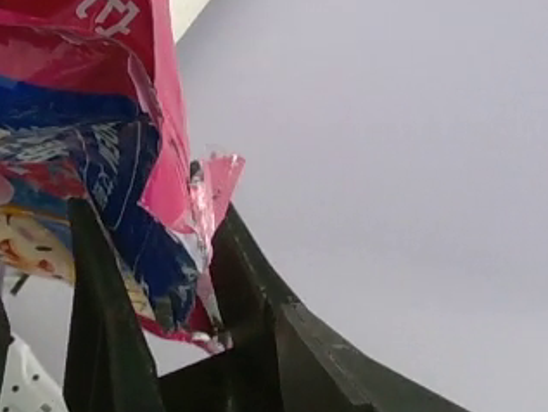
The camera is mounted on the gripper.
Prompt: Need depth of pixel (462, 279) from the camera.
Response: 82.2 centimetres

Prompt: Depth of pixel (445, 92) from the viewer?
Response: 84.1 centimetres

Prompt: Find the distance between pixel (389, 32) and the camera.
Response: 85.2 centimetres

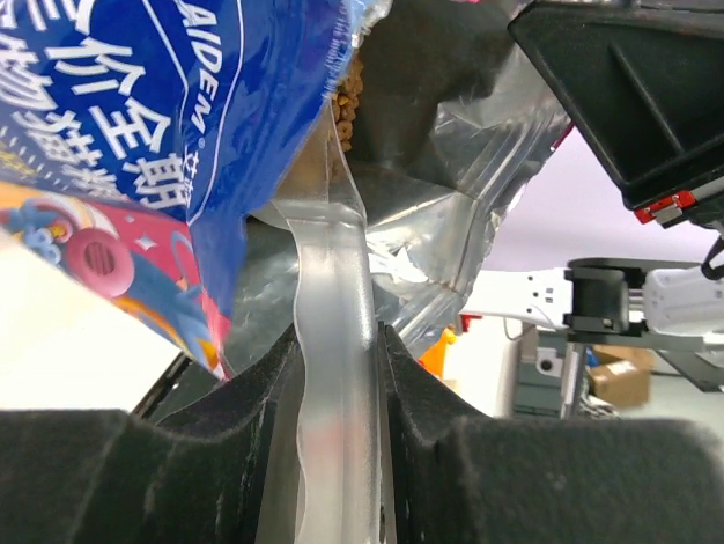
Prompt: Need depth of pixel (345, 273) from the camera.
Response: 14.0 centimetres

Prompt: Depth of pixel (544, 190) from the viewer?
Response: 65.1 centimetres

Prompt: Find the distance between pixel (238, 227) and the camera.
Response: 13.6 centimetres

